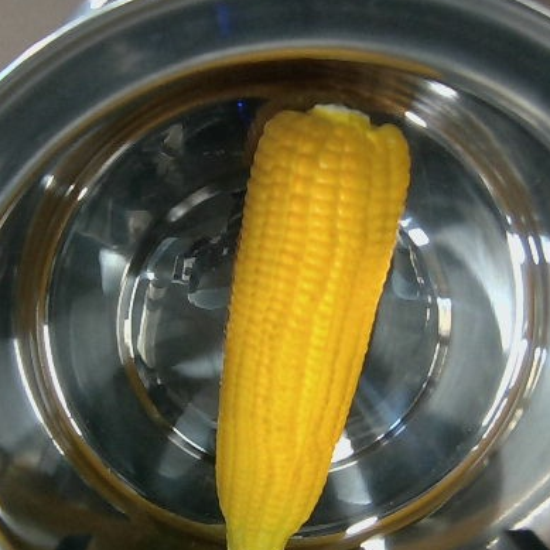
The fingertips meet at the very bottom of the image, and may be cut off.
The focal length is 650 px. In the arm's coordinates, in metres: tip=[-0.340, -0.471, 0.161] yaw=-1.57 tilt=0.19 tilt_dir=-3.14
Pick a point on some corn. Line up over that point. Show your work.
Corn: pixel (330, 174)
Where the gripper would land: (277, 424)
Error right in the picture ≈ 0.015 m
Error up in the picture ≈ 0.084 m
Picture right, in the arm's axes = (cos(yaw), sin(yaw)) = (cos(-1.57), sin(-1.57)) = (0.001, -1.000)
Picture up, in the arm's axes = (-sin(yaw), cos(yaw)) = (1.000, 0.001)
Move = error right × picture right + error up × picture up = 0.015 × (0.001, -1.000) + 0.084 × (1.000, 0.001) = (0.084, -0.015) m
New position = tip + move = (-0.340, -0.471) + (0.084, -0.015) = (-0.256, -0.486) m
Distance to move = √(0.084² + (-0.015)²) = 0.085 m
Already lined up (within 0.02 m)? 0.085 ≥ 0.02, so no
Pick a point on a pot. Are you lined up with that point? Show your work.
Pot: pixel (37, 369)
Where the gripper would land: (277, 424)
Error right in the picture ≈ -0.086 m
Error up in the picture ≈ 0.014 m
Picture right, in the arm's axes = (cos(yaw), sin(yaw)) = (cos(-1.57), sin(-1.57)) = (0.001, -1.000)
Picture up, in the arm's axes = (-sin(yaw), cos(yaw)) = (1.000, 0.001)
Move = error right × picture right + error up × picture up = -0.086 × (0.001, -1.000) + 0.014 × (1.000, 0.001) = (0.014, 0.086) m
New position = tip + move = (-0.340, -0.471) + (0.014, 0.086) = (-0.326, -0.385) m
Distance to move = √(0.014² + 0.086²) = 0.087 m
Lined up (within 0.02 m)? 0.087 ≥ 0.02, so no
